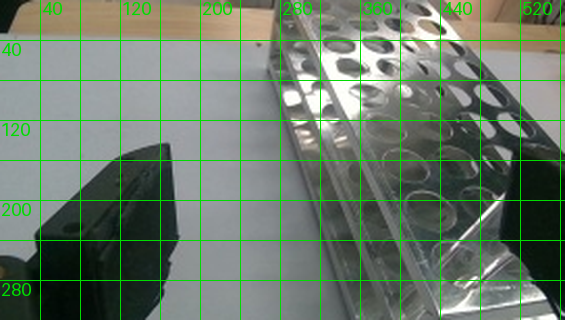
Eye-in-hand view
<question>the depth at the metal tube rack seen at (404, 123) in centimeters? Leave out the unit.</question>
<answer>20.2</answer>
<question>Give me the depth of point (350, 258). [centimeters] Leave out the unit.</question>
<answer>21.1</answer>
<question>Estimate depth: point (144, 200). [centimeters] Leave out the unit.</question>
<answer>8.0</answer>
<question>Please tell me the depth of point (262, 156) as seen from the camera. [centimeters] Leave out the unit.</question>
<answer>27.9</answer>
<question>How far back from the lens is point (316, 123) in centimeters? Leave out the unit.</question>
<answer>24.3</answer>
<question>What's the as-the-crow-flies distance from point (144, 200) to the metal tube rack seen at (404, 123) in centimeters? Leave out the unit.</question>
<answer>14.7</answer>
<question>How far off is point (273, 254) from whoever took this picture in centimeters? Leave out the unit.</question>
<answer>22.9</answer>
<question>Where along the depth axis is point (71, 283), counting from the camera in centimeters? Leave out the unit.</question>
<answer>6.6</answer>
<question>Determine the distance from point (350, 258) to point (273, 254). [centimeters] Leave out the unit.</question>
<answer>4.1</answer>
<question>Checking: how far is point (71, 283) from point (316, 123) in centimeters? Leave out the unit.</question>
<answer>18.7</answer>
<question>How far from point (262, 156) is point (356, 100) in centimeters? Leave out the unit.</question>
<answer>8.7</answer>
